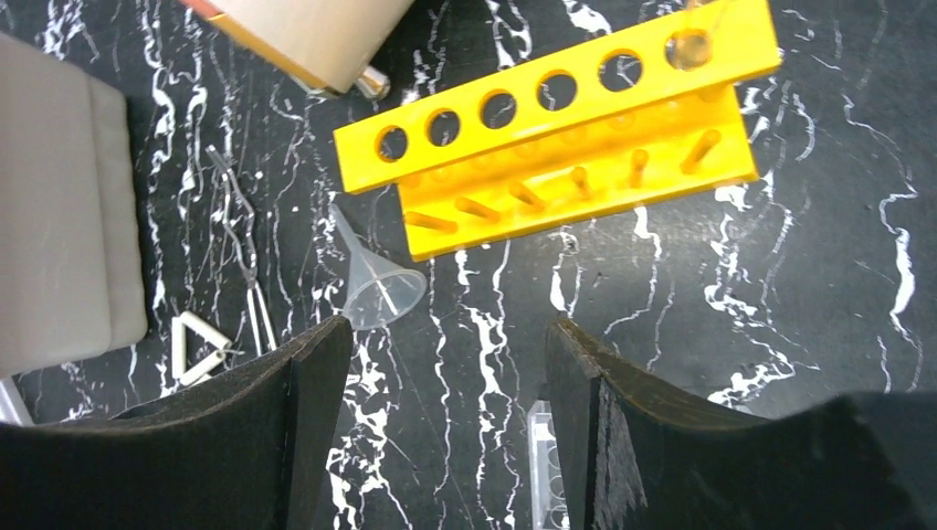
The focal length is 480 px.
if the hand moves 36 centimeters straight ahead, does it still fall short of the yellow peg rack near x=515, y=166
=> no
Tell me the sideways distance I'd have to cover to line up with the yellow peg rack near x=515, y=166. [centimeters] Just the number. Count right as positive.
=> 4.2
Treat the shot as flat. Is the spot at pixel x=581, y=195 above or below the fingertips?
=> above
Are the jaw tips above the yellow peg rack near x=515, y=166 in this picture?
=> no
